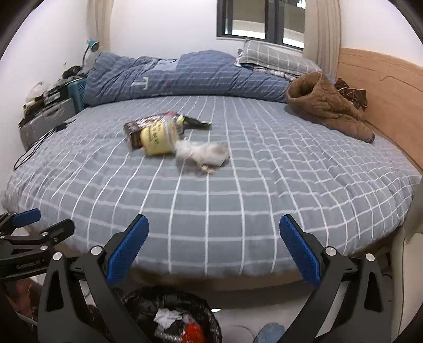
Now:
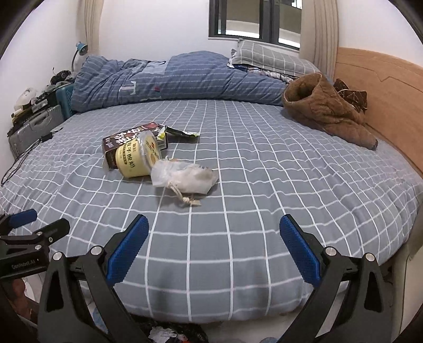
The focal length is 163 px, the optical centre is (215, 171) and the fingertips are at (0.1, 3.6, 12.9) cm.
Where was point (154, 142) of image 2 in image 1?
[174, 126]
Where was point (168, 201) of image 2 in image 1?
[188, 170]
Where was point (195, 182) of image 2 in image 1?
[212, 154]
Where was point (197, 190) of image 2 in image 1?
[213, 162]
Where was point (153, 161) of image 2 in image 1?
[174, 140]
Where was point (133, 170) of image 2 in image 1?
[157, 147]
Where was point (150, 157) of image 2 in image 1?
[172, 137]
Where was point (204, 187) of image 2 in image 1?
[219, 160]
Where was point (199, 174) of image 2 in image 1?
[215, 148]
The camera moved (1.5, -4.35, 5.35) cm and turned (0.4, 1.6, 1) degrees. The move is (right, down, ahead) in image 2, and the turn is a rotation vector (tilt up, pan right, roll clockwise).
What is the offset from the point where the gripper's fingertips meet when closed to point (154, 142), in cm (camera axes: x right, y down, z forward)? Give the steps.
Same point in image 1: (174, 126)
Lens distortion: too large to triangulate
Depth ~ 30.7 cm
Right of the camera ~ -12.2 cm
Down from the camera ~ -5.9 cm
Offset = (right, down, depth) - fingertips = (-12.2, -5.9, 30.7) - (0.1, 3.6, 12.9) = (-12.3, -9.5, 17.8) cm
Between the fingers? no
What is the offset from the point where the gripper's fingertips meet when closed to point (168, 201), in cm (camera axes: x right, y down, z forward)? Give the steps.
Same point in image 1: (188, 170)
Lens distortion: small
Corrected for the turn = (188, 170) rotated by (-0.4, -1.6, -1) degrees = (183, 172)
Shift in y = 172 - 201 = -29 px
Pixels from centre = 172 - 171 = 1 px
Depth = (focal length * move down - pixels from centre * move ahead) / shift = (163 * (-4.35) - 1 * 5.35) / (-29) = (-709.05 - 5.35) / (-29) = -714.4 / (-29) = 24.6 cm
Right of the camera ~ -7.4 cm
Down from the camera ~ 4.6 cm
Offset = (right, down, depth) - fingertips = (-7.4, 4.6, 24.6) - (0.1, 3.6, 12.9) = (-7.5, 1.0, 11.7) cm
Between the fingers? no
